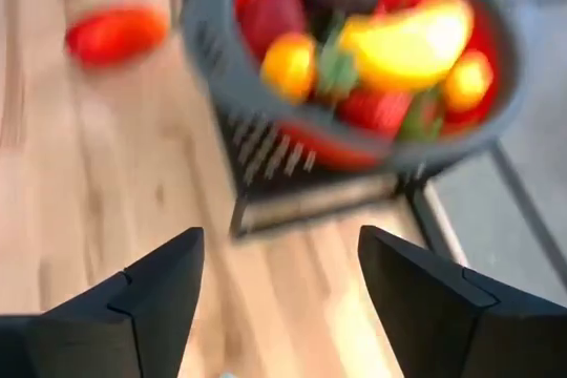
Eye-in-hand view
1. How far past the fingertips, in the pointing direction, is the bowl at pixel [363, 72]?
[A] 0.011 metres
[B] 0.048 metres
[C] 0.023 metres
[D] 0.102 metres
[D] 0.102 metres
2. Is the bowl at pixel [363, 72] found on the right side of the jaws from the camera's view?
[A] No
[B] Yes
[B] Yes
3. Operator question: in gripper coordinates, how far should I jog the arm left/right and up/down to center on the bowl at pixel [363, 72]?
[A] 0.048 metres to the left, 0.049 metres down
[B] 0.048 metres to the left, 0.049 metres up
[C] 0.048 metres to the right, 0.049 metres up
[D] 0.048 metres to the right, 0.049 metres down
[C] 0.048 metres to the right, 0.049 metres up
